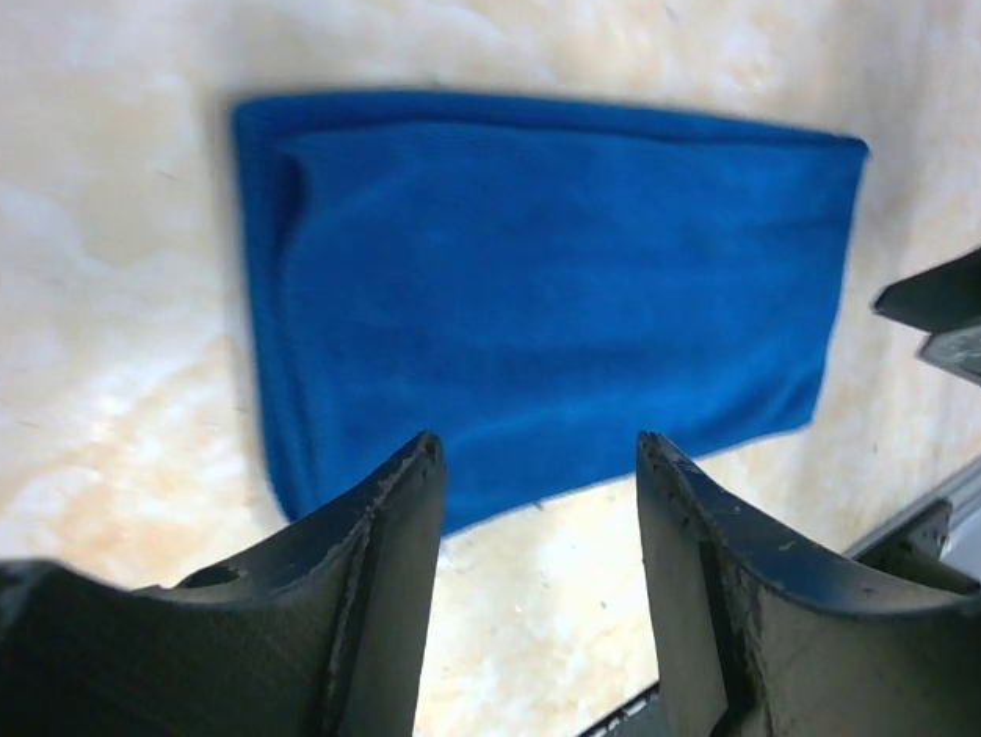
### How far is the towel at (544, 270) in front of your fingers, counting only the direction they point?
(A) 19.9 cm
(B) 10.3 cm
B

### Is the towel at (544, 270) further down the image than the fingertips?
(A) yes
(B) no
B

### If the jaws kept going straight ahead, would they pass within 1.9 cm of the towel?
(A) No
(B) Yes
A

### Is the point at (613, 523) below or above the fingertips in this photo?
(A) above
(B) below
B

